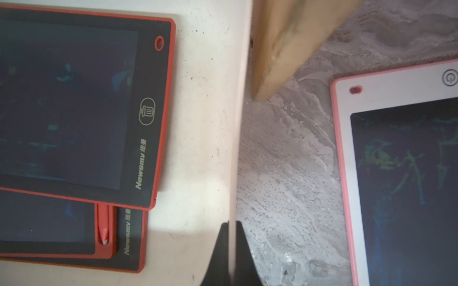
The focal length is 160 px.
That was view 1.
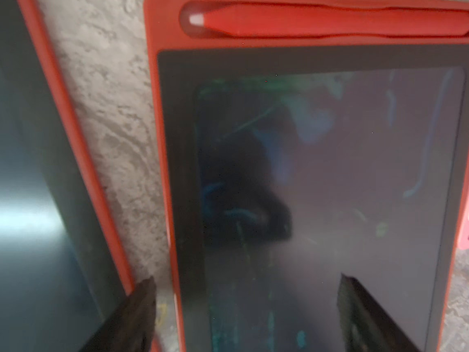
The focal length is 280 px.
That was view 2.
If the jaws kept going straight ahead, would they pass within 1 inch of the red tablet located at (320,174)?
nope

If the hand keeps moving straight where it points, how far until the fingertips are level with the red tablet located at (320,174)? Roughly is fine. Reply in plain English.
About 1 inch along the axis.

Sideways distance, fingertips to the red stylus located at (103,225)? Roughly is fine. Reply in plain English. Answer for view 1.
For the red stylus located at (103,225): 4 inches left.

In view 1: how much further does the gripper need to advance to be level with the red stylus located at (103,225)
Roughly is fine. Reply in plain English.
Approximately 1 inch.

